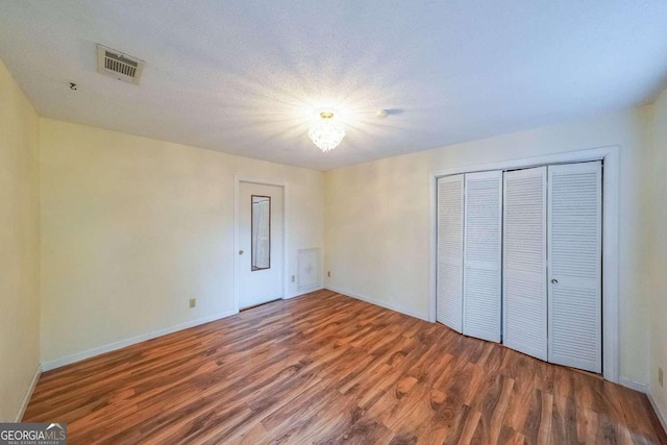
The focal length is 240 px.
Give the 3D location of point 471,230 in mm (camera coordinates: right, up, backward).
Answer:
(1711, -103, -2936)

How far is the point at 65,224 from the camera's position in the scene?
237 centimetres

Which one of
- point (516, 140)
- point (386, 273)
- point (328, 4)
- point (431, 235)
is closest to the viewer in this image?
point (328, 4)

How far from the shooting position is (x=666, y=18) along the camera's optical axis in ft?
3.70

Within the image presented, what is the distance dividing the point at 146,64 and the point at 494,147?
10.9 ft

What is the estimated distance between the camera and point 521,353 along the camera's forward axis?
101 inches

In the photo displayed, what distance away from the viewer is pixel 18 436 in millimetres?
1442

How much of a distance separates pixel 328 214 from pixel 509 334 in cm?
333

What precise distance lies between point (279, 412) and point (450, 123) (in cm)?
297

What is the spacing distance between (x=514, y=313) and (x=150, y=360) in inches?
155

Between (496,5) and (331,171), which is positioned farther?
(331,171)

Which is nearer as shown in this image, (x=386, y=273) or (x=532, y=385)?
(x=532, y=385)

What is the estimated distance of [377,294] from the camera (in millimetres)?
4016

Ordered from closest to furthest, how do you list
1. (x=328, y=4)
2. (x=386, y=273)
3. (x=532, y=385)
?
(x=328, y=4) < (x=532, y=385) < (x=386, y=273)

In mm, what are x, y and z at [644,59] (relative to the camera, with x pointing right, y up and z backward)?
(1881, 983, -1433)

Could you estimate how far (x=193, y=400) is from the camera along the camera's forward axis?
190 centimetres

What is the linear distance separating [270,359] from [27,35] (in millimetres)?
2860

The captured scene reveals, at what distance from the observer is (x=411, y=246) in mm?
3553

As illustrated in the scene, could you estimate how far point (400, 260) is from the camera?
369 cm

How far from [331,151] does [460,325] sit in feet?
9.44

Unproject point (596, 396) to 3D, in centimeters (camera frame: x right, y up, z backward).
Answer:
(216, -143, -194)

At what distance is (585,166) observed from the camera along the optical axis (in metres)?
2.26

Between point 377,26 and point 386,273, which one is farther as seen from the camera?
point 386,273
